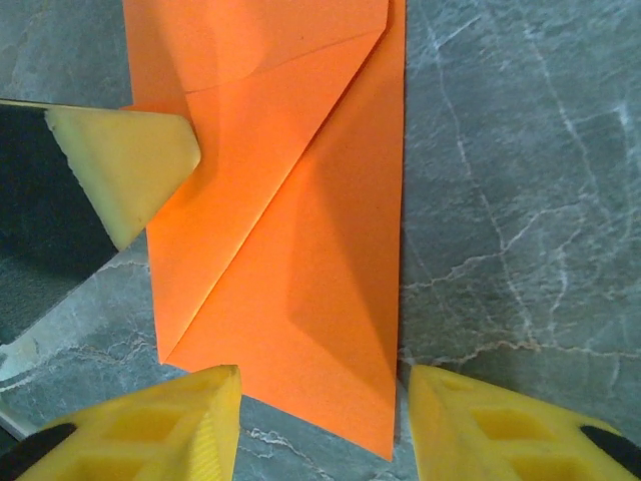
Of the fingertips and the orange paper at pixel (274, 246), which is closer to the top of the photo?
the orange paper at pixel (274, 246)

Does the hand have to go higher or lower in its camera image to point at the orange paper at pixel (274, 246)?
up

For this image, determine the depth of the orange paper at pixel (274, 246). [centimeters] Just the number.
11.1

